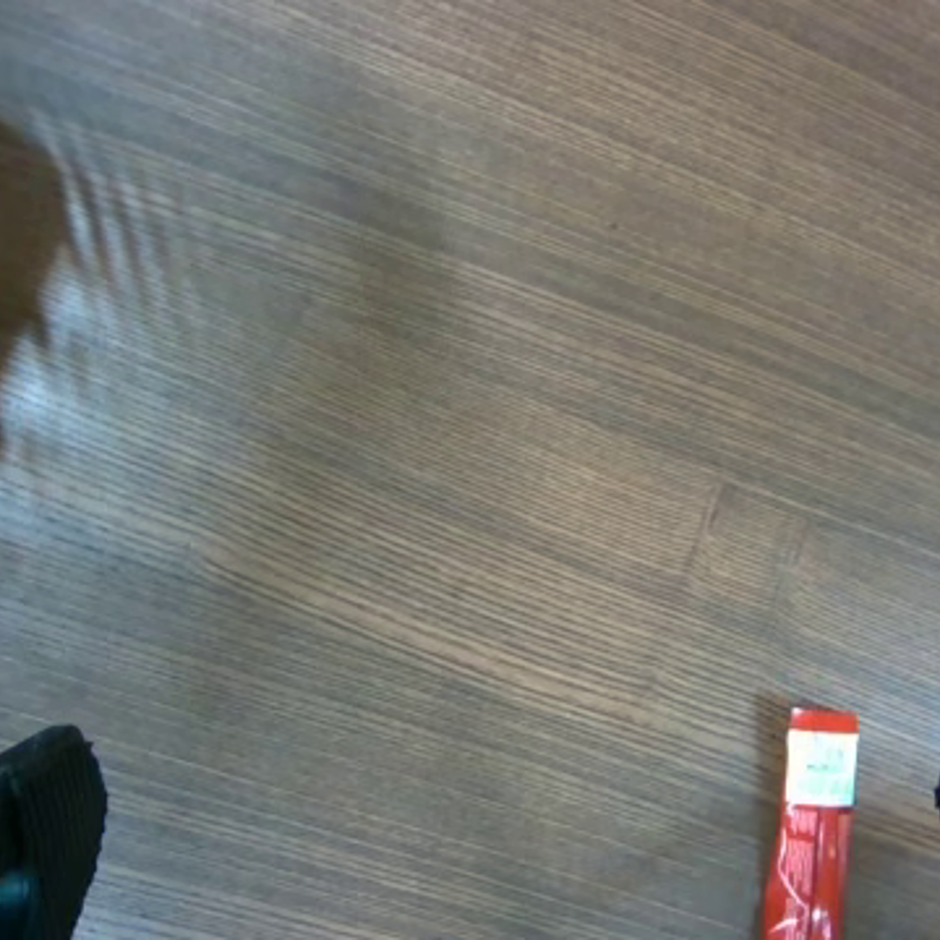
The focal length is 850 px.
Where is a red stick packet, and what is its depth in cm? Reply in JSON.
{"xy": [823, 732], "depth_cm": 31.0}
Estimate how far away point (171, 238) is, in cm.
29.4
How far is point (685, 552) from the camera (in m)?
0.313
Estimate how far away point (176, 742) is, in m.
0.273
